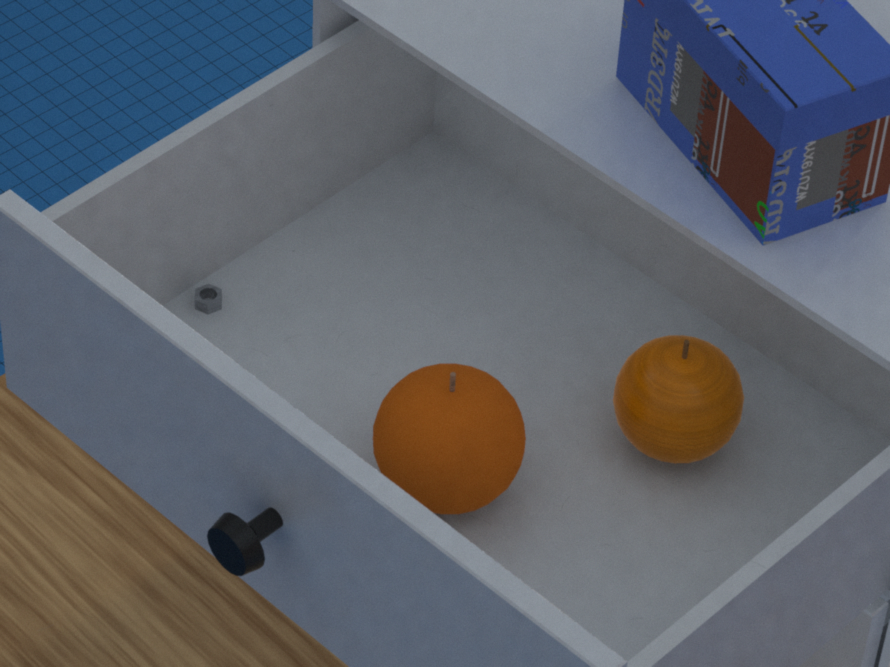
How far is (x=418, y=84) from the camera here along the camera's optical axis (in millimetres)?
1445

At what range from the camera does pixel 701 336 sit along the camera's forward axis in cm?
138.2

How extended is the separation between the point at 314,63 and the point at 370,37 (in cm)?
3.8

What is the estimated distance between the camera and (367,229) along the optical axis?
4.676 feet

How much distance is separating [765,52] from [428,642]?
28.8 cm

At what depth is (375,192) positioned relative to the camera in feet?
4.740

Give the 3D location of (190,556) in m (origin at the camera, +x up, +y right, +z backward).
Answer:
(-0.126, -0.144, -1.616)

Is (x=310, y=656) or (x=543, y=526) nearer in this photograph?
(x=543, y=526)

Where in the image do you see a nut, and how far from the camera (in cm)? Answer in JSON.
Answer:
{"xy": [205, 293], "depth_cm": 138.4}

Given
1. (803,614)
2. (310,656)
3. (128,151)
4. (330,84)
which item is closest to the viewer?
(803,614)

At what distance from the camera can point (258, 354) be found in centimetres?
136.1

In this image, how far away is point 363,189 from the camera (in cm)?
144.6

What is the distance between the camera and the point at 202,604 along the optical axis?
159.2 centimetres

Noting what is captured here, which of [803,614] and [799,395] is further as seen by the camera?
[799,395]

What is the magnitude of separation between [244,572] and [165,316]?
0.114 m

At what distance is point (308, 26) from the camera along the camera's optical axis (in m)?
3.065

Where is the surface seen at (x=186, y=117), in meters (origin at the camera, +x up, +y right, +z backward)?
(0.223, -0.267, -2.953)

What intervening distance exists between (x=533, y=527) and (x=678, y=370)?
3.79 inches
